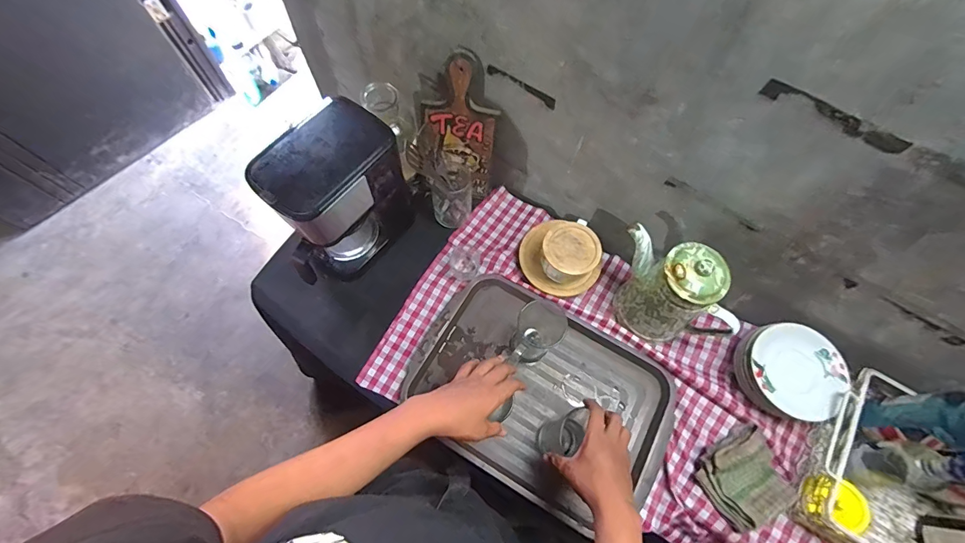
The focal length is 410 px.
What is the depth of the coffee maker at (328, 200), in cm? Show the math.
Opposite edges: (286, 222), (396, 135)
True size ≈ 23.6 cm
Size in the image = √((396 - 286)² + (222 - 135)²) = 140 px
Depth = focal length × true size / size in the image = 410 × 23.6 / 140 = 69.1 cm
